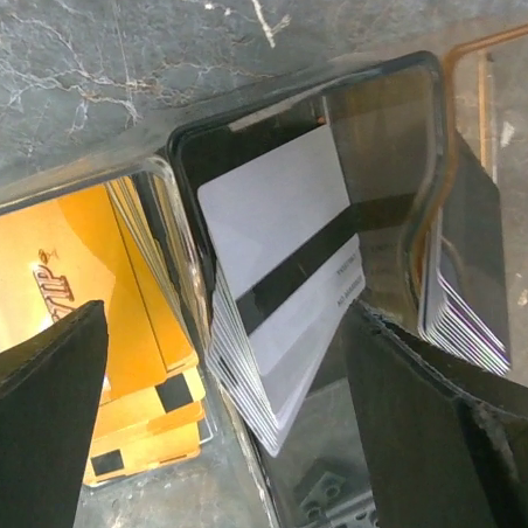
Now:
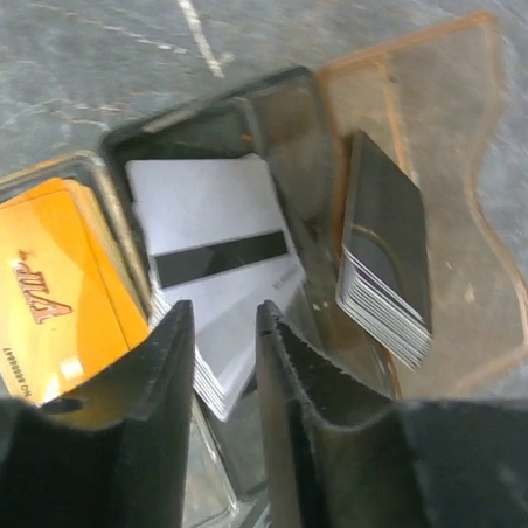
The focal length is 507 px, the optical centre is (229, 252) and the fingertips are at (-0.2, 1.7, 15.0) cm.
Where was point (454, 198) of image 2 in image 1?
[523, 194]
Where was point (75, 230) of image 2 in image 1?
[107, 229]
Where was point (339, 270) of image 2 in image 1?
[420, 293]
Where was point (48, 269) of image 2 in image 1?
[74, 273]
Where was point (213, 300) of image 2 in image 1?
[281, 335]
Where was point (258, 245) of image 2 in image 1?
[321, 245]
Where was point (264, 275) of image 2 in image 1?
[330, 292]
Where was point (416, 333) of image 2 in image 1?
[492, 368]
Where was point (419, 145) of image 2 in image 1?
[497, 134]
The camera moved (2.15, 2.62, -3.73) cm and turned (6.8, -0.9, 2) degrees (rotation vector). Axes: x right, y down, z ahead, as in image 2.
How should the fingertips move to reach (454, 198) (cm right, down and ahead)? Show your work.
In image 1: (523, 194)
Lens distortion: small
Without the rotation = (523, 194) rotated by (-6.8, 0.9, -2) degrees = (530, 244)
Disparity in x = 530 - 454 = 76 px
Pixels from centre = 530 - 229 = 301 px
Depth = (focal length * move right - pixels from centre * move ahead) / disparity = (507 * 2.15 - 301 * (-3.73)) / 76 = (1090.05 - (-1122.73)) / 76 = 2212.78 / 76 = 29.1 cm
Right of the camera = (x - centre x) * depth / focal length = (454 - 229) * 29.1 / 507 = 12.9 cm
Down from the camera = (y - centre y) * depth / focal length = (198 - 252) * 29.1 / 507 = -3.1 cm
Offset = (right, down, depth) - fingertips = (12.9, -3.1, 29.1) - (-0.2, 1.7, 15.0) = (13.1, -4.8, 14.1) cm
Between the fingers? no
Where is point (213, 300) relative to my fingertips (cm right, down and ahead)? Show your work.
In image 1: (281, 335)
Lens distortion: small
Without the rotation = (281, 335) rotated by (-6.8, 0.9, -2) degrees = (295, 396)
Disparity in y = 396 - 300 = 96 px
Pixels from centre = 396 - 252 = 144 px
Depth = (focal length * move down - pixels from centre * move ahead) / disparity = (507 * 2.62 - 144 * (-3.73)) / 96 = (1328.34 - (-537.12)) / 96 = 1865.46 / 96 = 19.4 cm
Right of the camera = (x - centre x) * depth / focal length = (213 - 229) * 19.4 / 507 = -0.6 cm
Down from the camera = (y - centre y) * depth / focal length = (300 - 252) * 19.4 / 507 = 1.8 cm
Offset = (right, down, depth) - fingertips = (-0.6, 1.8, 19.4) - (-0.2, 1.7, 15.0) = (-0.4, 0.1, 4.4) cm
Between the fingers? no
